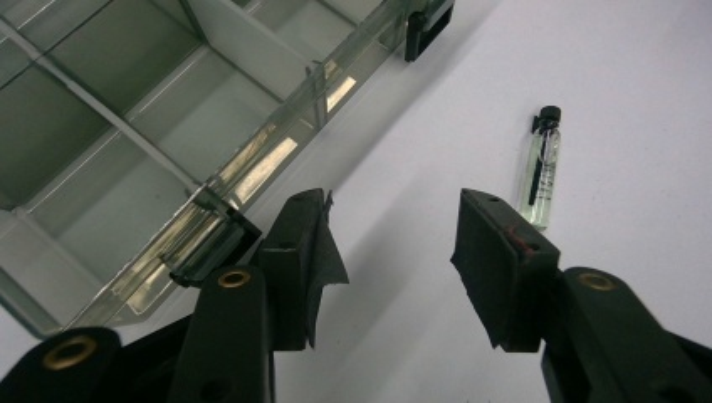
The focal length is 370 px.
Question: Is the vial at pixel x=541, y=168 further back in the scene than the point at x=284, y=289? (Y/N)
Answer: Y

